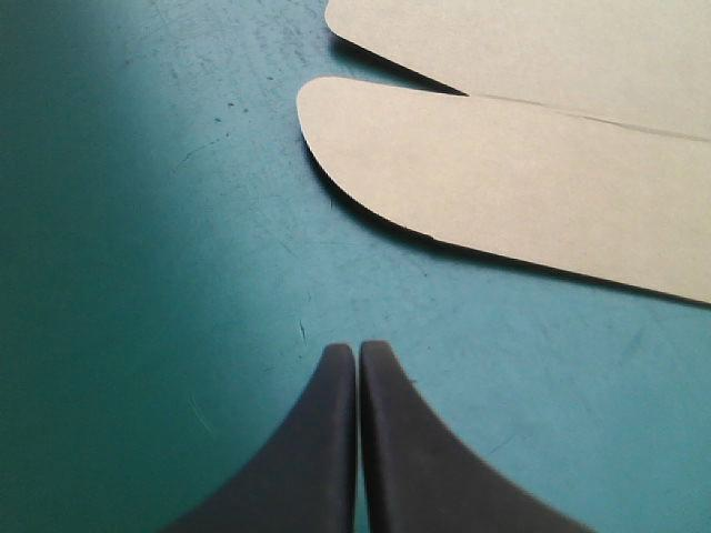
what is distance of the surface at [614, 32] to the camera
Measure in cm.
34.6 centimeters
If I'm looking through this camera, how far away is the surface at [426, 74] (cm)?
33.2 centimeters
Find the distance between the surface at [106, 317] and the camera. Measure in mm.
257 millimeters
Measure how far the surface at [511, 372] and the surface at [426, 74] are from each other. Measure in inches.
7.3 inches
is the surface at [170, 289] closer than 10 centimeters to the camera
no
